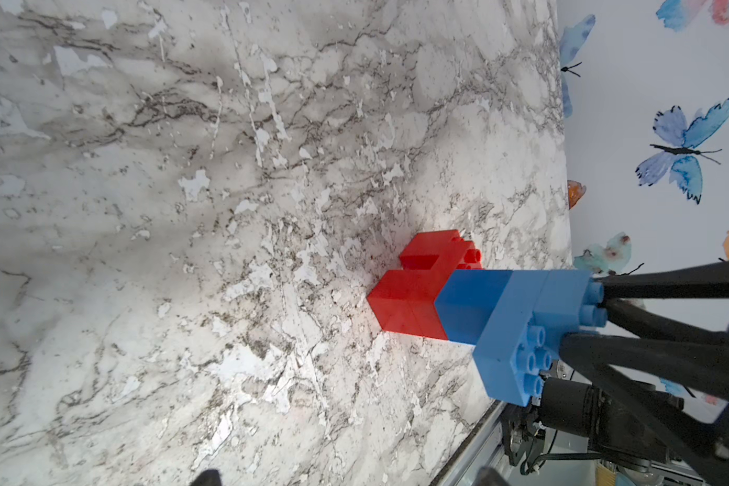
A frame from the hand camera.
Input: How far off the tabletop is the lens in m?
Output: 0.178
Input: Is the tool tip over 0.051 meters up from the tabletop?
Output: Yes
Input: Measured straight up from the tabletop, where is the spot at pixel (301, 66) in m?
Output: 0.000
